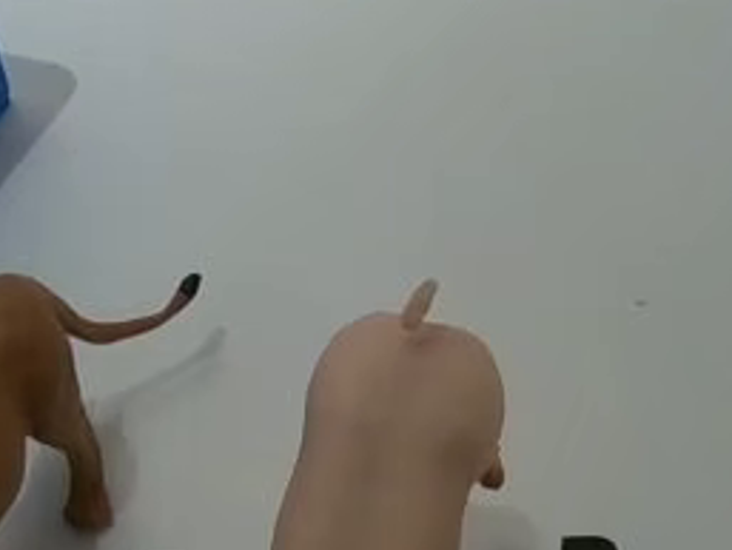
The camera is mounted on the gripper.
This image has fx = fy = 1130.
Where along the depth axis is the surface at x=197, y=502, counting from the camera? Answer: 22.5 cm.
What's the depth of the surface at x=346, y=115 in this frame? Answer: 31.2 cm.
Is the surface at x=192, y=143 farther from the camera than the surface at x=317, y=286? (yes/no) Answer: Yes.
Does the surface at x=628, y=223 lie beyond 40 cm of the camera? (yes/no) Answer: No.
How far back from the lens is the surface at x=4, y=220? Answer: 29.0 cm.
